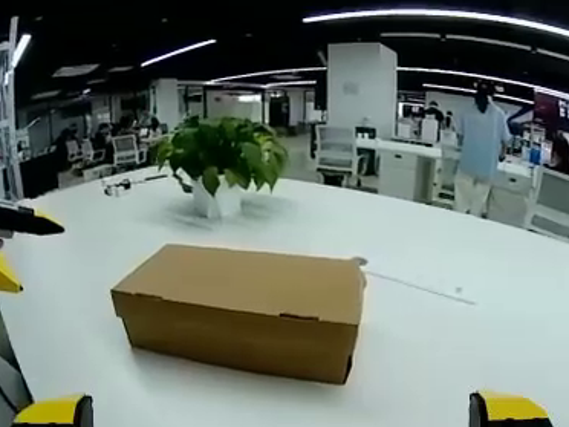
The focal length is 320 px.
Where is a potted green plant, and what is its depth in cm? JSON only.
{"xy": [228, 155], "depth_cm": 80.0}
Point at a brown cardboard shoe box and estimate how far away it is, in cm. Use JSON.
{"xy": [245, 309], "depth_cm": 33.2}
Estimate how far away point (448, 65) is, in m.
4.685
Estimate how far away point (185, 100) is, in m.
5.597
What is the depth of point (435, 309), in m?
0.483
